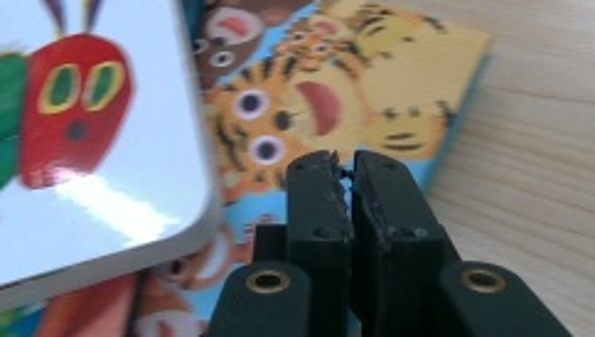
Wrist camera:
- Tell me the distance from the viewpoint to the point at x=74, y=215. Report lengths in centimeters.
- Approx. 11.5 centimeters
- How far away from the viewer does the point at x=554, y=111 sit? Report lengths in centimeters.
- Approx. 14.8 centimeters
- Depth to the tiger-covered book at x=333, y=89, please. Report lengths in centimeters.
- Approx. 13.8 centimeters
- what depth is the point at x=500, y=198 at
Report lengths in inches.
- Approx. 5.4 inches
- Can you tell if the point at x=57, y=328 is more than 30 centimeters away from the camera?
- No
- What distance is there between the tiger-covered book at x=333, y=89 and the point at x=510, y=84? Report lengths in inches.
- Approx. 2.2 inches
